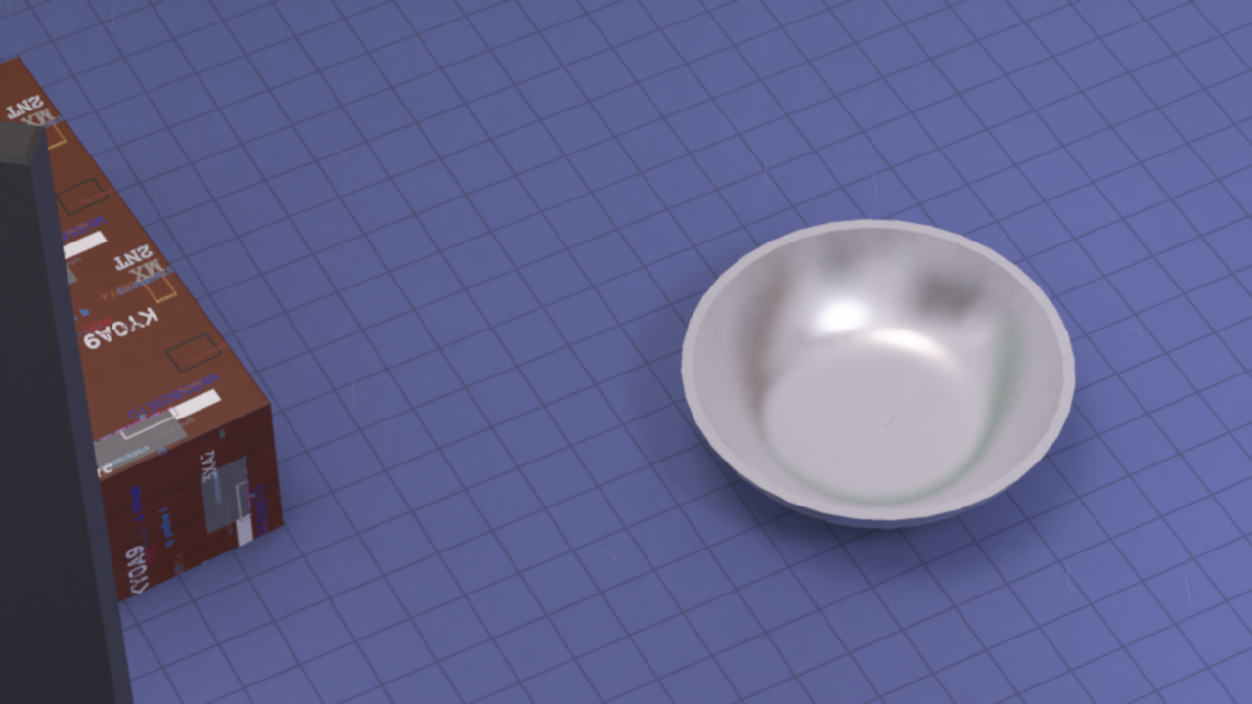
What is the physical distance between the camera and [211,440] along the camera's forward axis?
1131 millimetres

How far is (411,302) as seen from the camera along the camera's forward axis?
1.23 meters

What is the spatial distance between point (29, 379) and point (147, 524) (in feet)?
1.53

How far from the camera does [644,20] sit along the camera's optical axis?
129.6cm

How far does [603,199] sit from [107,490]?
19.6 cm

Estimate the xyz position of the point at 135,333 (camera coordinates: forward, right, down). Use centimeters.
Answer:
(114.8, -12.8, -0.5)

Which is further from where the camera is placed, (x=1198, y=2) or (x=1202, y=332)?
(x=1198, y=2)

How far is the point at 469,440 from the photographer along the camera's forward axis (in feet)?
3.91

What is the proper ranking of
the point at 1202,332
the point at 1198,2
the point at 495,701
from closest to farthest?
the point at 495,701 < the point at 1202,332 < the point at 1198,2

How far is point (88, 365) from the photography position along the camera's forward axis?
1141mm

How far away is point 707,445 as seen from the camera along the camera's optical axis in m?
1.19

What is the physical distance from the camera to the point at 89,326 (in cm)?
115.0

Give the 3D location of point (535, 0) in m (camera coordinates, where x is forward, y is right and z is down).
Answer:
(1.301, -0.027, -0.104)

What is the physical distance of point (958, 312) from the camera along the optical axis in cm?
120.4

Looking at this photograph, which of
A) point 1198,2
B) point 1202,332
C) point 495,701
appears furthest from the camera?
point 1198,2

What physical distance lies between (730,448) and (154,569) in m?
0.15

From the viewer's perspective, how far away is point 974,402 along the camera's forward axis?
1194 mm

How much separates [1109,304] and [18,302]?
23.78 inches

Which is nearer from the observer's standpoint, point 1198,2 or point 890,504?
point 890,504

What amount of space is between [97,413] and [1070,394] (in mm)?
256

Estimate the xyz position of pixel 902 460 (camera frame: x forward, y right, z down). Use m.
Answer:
(1.182, 0.074, 0.029)

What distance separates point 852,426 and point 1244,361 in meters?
0.11
